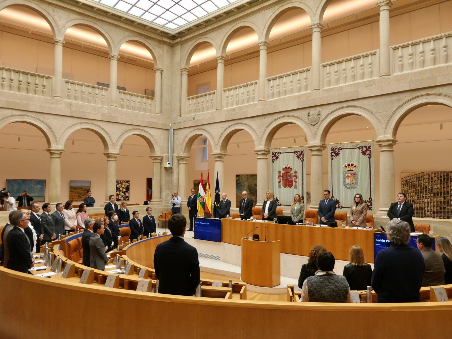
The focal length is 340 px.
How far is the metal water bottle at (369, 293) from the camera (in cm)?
333.6
